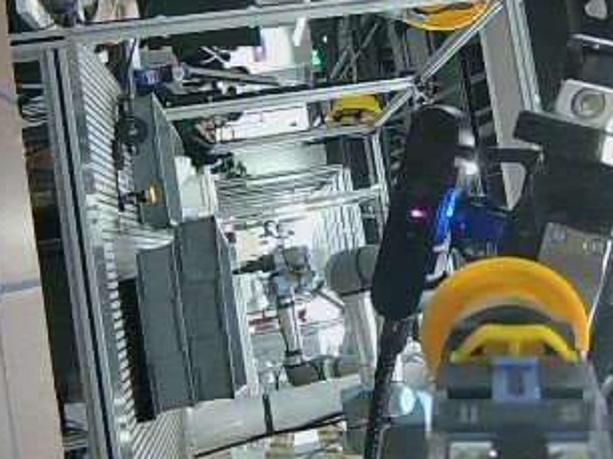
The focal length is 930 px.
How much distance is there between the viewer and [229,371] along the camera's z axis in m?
2.031

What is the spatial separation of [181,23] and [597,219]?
175.0 centimetres

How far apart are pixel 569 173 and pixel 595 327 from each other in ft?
0.168

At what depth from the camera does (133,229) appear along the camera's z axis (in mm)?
2205

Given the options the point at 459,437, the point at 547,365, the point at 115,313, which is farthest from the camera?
the point at 115,313

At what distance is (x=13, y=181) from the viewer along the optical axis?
1.221m

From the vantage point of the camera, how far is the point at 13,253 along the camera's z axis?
117.5 centimetres

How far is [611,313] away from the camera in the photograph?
275mm

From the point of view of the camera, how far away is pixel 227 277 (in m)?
2.089

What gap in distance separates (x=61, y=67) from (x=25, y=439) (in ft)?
3.151

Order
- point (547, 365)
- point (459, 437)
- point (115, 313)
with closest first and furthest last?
1. point (459, 437)
2. point (547, 365)
3. point (115, 313)

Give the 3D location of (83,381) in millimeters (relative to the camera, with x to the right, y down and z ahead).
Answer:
(-406, 278, 1834)

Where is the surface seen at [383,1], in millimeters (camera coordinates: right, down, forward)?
(154, -465, 1864)

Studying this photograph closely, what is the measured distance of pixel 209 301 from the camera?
2.038 m

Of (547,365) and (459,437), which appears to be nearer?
(459,437)

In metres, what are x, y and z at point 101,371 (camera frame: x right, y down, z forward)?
(-0.374, 0.260, 1.832)

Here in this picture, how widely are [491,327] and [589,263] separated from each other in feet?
0.330

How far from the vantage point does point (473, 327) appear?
176mm

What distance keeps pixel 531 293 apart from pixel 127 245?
1.938 metres

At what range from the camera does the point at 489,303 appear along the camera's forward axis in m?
0.189

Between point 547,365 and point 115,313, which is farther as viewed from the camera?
point 115,313

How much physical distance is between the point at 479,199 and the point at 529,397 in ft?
0.696
